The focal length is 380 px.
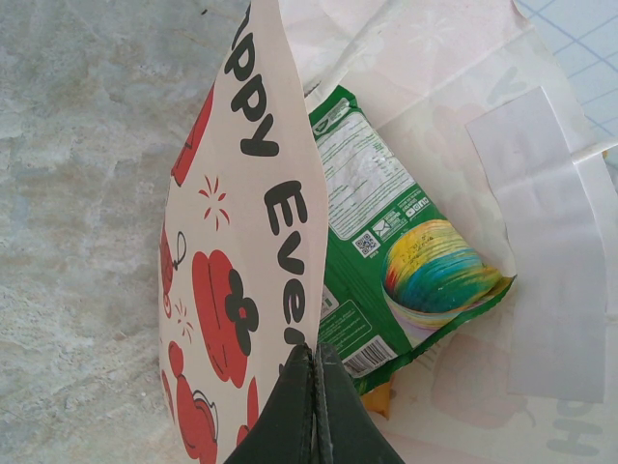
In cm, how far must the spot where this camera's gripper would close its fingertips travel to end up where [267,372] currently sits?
2.7

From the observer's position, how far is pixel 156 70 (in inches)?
13.95

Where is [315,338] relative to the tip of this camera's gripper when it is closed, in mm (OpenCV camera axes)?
(0, -7, -3)

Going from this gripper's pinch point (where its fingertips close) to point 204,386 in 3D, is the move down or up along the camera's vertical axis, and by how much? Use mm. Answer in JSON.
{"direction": "down", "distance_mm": 39}

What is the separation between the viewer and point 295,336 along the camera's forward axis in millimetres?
101

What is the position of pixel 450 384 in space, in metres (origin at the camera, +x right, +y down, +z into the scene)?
(0.077, 0.081, 0.204)

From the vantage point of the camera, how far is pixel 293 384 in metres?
0.07

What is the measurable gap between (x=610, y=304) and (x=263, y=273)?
147 mm

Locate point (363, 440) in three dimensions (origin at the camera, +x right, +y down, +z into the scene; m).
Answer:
(0.008, 0.030, 0.055)

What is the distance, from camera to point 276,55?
104mm

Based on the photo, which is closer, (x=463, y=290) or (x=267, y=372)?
(x=267, y=372)

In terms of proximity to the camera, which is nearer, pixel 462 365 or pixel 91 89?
pixel 462 365

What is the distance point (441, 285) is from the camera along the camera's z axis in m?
0.20

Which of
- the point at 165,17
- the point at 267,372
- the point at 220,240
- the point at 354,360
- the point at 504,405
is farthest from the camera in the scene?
the point at 165,17

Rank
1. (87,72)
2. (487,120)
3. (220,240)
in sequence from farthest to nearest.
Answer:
(87,72), (487,120), (220,240)

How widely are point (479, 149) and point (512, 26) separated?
0.06m

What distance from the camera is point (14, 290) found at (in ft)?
0.90

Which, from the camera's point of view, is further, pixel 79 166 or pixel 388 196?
pixel 79 166

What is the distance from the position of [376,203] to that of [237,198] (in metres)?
0.11

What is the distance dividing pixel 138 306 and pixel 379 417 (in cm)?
20.4

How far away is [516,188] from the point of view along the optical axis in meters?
0.19

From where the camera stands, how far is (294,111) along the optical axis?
0.10 m

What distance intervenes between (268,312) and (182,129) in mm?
287

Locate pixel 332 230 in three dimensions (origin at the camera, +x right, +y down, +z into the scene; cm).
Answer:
(1.4, -0.2, 21.8)

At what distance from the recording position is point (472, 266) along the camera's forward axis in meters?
0.20

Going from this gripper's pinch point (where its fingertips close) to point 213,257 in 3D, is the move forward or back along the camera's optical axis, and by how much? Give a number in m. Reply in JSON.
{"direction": "forward", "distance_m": 0.057}

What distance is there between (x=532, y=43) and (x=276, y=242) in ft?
0.45
